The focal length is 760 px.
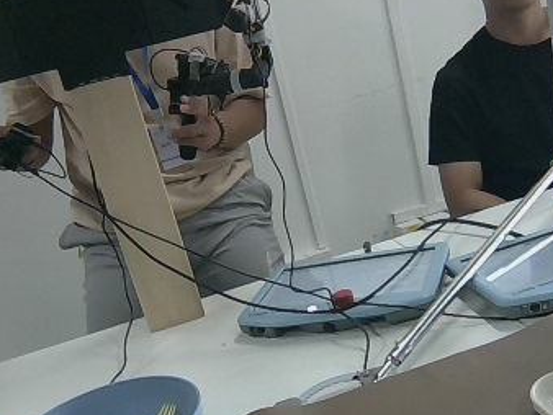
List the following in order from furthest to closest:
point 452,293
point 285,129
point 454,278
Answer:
1. point 285,129
2. point 454,278
3. point 452,293

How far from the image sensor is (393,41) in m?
2.590

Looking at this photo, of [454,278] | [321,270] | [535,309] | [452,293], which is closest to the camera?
[535,309]

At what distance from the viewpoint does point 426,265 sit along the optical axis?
111.5cm

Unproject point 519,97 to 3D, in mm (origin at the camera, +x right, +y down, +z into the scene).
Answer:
(537, -244, 1691)

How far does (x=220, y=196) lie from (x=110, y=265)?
0.856 feet

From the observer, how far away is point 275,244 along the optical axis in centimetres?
158.9

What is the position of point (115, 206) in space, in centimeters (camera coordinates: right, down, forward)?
(-24.7, 0.0, 119.0)

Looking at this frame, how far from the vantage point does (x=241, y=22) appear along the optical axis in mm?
1229

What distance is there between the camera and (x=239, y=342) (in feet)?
3.579

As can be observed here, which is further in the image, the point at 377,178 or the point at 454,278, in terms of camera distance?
the point at 377,178

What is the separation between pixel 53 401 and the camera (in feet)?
3.494

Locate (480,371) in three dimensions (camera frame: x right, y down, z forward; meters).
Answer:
(0.174, 0.140, 0.632)

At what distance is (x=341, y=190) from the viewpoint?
2631 millimetres

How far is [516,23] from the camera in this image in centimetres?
168.4

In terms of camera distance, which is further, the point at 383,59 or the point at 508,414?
the point at 383,59

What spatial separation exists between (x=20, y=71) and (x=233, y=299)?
0.476 metres

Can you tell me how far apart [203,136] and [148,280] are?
1.418ft

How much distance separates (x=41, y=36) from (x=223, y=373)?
21.34 inches

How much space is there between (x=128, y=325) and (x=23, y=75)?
0.432 m

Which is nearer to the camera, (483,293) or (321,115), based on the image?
(483,293)

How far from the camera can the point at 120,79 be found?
1.159 m

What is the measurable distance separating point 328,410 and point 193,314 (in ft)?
2.053
